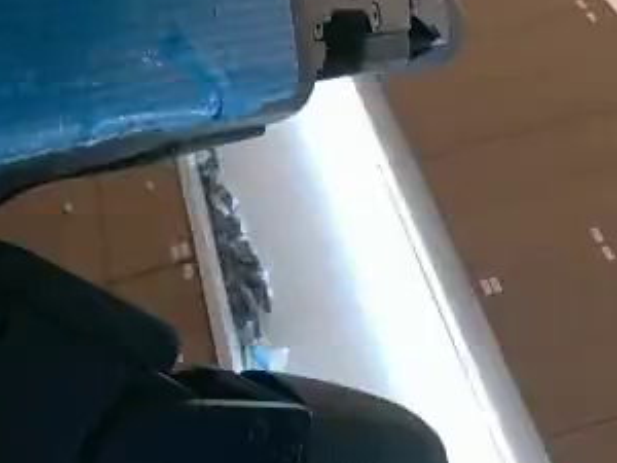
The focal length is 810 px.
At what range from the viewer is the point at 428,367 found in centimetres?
219.4

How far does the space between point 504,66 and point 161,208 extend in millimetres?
1138

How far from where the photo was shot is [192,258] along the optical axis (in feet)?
7.406

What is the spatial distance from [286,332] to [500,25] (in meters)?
1.217

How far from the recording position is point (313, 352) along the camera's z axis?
2285 mm

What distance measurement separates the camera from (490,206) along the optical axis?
2.210 m

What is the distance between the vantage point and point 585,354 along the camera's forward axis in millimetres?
1889

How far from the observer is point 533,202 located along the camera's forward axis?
7.187 feet

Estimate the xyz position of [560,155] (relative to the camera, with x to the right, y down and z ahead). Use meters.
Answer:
(0.707, -0.212, 2.272)

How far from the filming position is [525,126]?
2360 millimetres

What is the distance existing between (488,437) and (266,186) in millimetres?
1167

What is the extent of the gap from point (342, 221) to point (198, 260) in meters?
0.541

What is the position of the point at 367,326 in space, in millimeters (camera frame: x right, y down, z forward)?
(169, 274, 2317)

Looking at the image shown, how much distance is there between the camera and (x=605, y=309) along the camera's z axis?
1951mm

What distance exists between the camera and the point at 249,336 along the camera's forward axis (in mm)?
2346

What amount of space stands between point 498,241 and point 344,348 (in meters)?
0.525

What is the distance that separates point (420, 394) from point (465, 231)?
455 mm

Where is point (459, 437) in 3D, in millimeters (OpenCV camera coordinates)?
(385, 525, 2023)
